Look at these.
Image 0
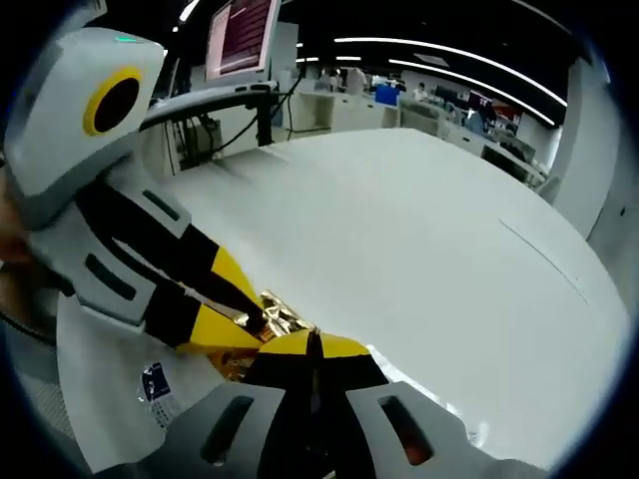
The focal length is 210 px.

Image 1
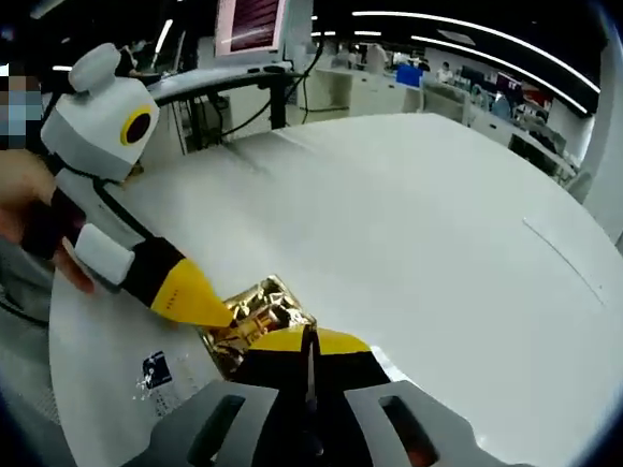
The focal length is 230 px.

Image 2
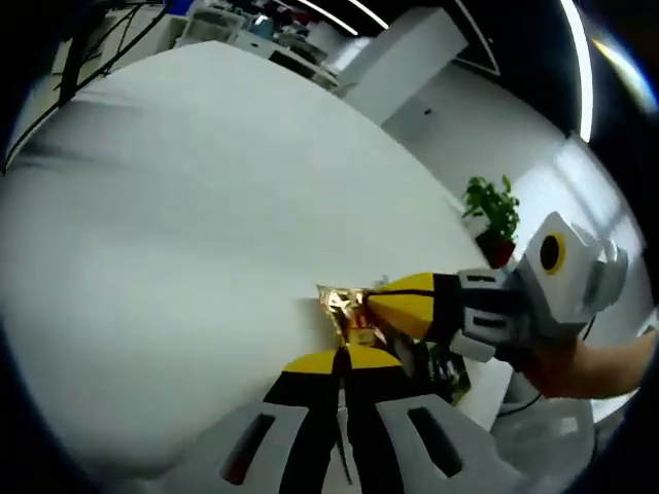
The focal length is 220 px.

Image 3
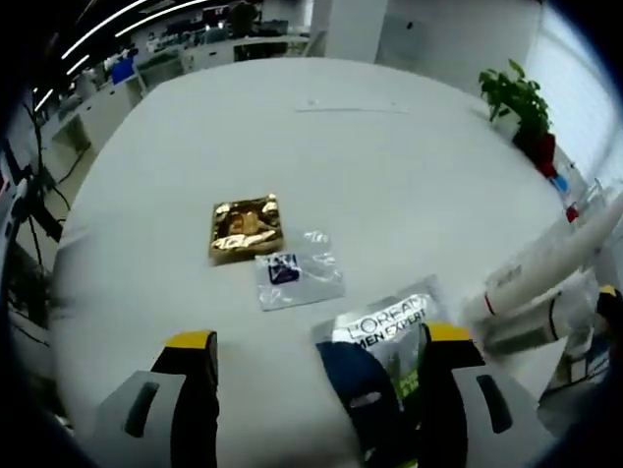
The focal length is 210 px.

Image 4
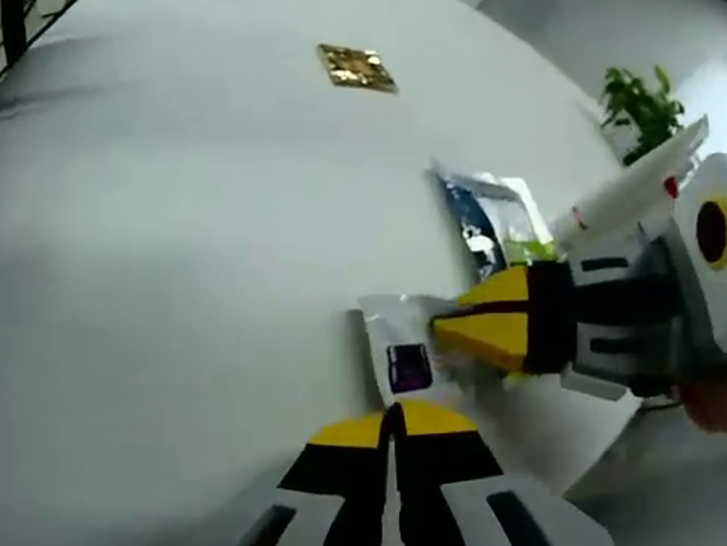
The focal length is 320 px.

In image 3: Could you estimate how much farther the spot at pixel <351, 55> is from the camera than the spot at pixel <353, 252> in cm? 173.0
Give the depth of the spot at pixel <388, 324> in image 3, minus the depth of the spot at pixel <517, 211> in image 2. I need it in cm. -165.0
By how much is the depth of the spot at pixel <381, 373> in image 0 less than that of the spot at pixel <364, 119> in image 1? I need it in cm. 45.0
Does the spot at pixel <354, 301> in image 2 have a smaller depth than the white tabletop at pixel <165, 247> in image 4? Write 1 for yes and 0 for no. 0
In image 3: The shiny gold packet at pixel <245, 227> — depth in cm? 17.8
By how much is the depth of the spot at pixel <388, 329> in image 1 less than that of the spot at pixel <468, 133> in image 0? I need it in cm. 148.9
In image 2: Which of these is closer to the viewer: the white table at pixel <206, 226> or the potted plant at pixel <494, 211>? white table
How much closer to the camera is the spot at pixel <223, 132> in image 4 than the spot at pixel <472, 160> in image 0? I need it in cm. 40.9
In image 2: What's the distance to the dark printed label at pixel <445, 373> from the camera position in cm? 17.6
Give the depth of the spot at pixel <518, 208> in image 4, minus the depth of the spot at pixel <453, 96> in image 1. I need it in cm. -100.6
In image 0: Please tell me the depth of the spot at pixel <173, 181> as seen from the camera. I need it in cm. 28.2
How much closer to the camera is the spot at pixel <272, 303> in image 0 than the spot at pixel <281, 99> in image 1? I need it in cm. 31.3
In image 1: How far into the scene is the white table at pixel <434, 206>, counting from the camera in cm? 24.5
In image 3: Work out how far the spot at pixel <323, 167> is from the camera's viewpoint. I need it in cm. 23.2
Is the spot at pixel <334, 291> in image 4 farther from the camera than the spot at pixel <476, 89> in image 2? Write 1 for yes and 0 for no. 0
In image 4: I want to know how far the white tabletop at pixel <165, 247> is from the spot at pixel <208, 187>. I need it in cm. 3.8
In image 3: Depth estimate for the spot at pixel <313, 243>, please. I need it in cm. 17.7
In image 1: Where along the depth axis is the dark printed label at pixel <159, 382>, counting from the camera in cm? 9.6
